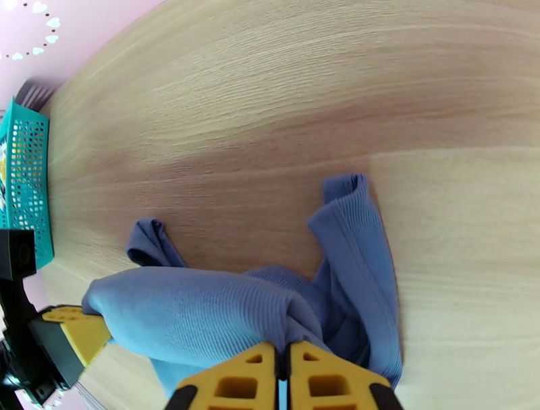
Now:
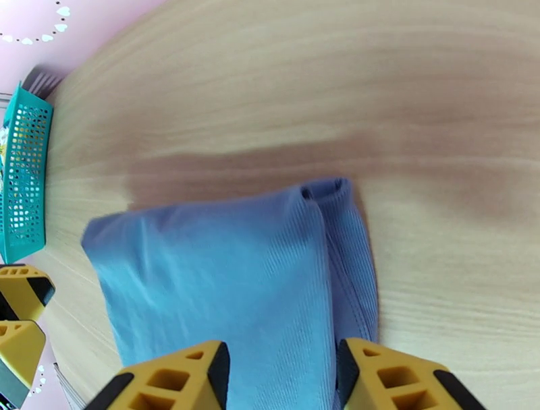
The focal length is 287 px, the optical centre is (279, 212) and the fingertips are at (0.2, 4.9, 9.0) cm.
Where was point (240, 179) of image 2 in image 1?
[259, 179]
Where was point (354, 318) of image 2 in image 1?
[376, 301]
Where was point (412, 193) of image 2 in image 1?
[422, 184]
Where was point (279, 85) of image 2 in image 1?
[290, 85]
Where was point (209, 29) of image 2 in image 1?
[211, 31]
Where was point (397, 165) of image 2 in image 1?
[407, 158]
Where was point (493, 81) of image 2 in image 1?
[491, 75]
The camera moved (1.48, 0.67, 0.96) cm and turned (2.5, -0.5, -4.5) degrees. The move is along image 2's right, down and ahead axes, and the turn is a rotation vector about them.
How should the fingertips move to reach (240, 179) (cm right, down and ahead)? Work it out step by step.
Same point in image 1: (259, 179)
Lens distortion: small
Without the rotation = (259, 179) rotated by (-2.5, 0.5, 4.5) degrees = (264, 190)
Parallax in x = 264 - 240 = 24 px
Pixels from centre = 264 - 279 = -15 px
Depth = (focal length · move right - pixels from centre · move ahead) / parallax = (287 · 1.48 - (-15) · 0.96) / 24 = (424.76 - (-14.4)) / 24 = 439.16 / 24 = 18.3 cm
Right of the camera = (x - centre x) · depth / focal length = (240 - 279) · 18.3 / 287 = -2.5 cm
Down from the camera = (y - centre y) · depth / focal length = (179 - 212) · 18.3 / 287 = -2.1 cm
Offset = (right, down, depth) - fingertips = (-2.5, -2.1, 18.3) - (0.2, 4.9, 9.0) = (-2.7, -7.0, 9.3) cm
Would closing now pinch that exact spot? no
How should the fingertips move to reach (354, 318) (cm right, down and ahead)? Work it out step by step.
Same point in image 1: (376, 301)
Lens distortion: too large to triangulate
Depth by eye ≈ 14.6 cm
Right of the camera ≈ 4.1 cm
Down from the camera ≈ 5.9 cm
Offset = (right, down, depth) - fingertips = (4.1, 5.9, 14.6) - (0.2, 4.9, 9.0) = (3.9, 1.0, 5.6) cm
Would closing now pinch that exact spot? no
